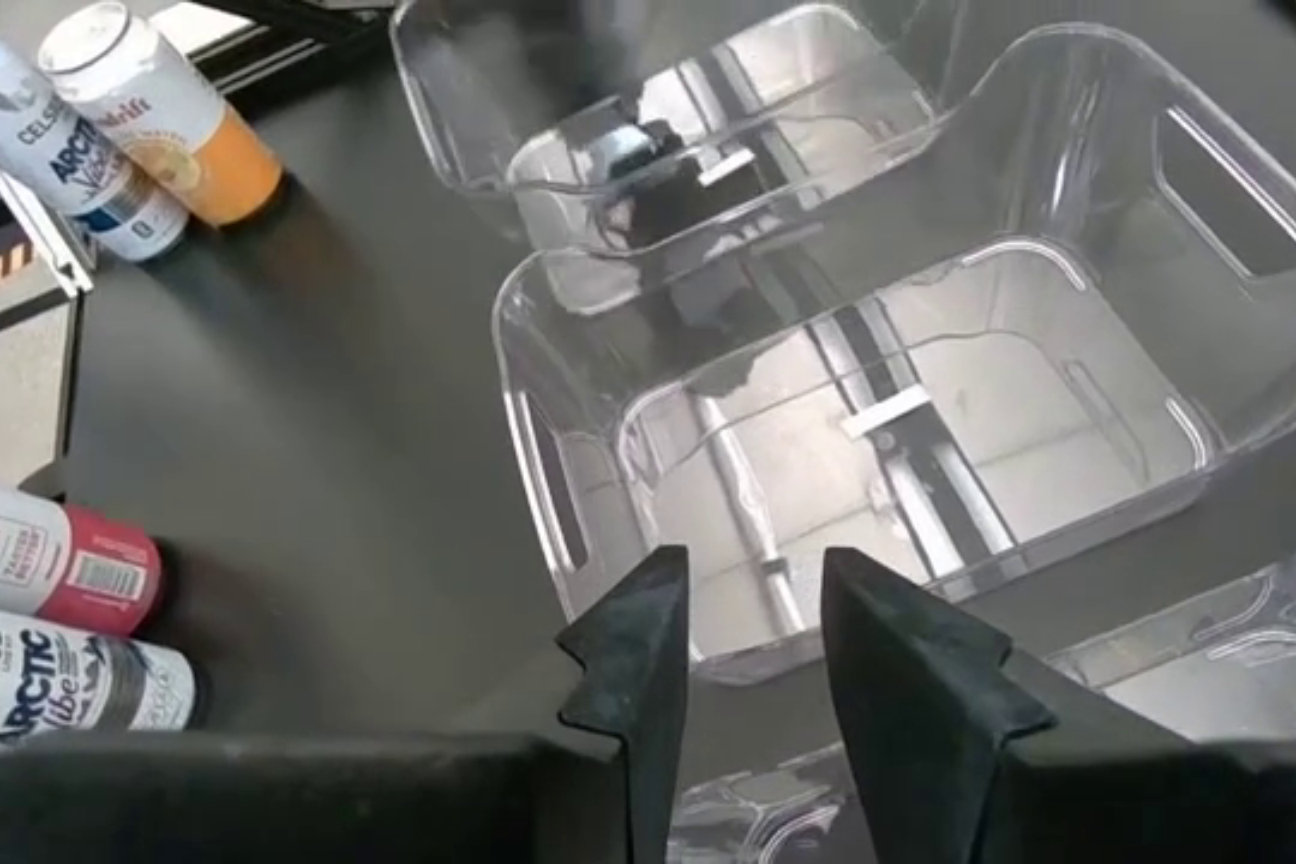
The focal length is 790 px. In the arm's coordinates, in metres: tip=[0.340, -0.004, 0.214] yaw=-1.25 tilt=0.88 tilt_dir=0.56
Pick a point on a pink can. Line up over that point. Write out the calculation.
Pink can: at (18, 553)
Where the gripper would land: (875, 747)
Offset right in the picture ≈ -0.344 m
Offset up in the picture ≈ 0.077 m
Picture right, in the arm's axes = (cos(yaw), sin(yaw)) = (cos(-1.25), sin(-1.25)) = (0.315, -0.949)
Picture up, in the arm's axes = (-sin(yaw), cos(yaw)) = (0.949, 0.315)
Move = offset right × picture right + offset up × picture up = -0.344 × (0.315, -0.949) + 0.077 × (0.949, 0.315) = (-0.035, 0.351) m
New position = tip + move = (0.340, -0.004) + (-0.035, 0.351) = (0.305, 0.347) m
Length of the move = √((-0.035)² + 0.351²) = 0.353 m
Lined up to begin with (within 0.02 m)? 0.353 ≥ 0.02, so no
